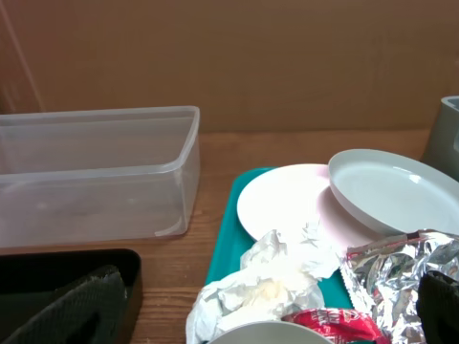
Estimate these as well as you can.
Input: Is the claim 'the red wrapper is not on the right side of the photo' correct?
Output: No.
Input: If the photo were rotated 360 degrees, which side would the red wrapper end up on, left or right?
Output: Right.
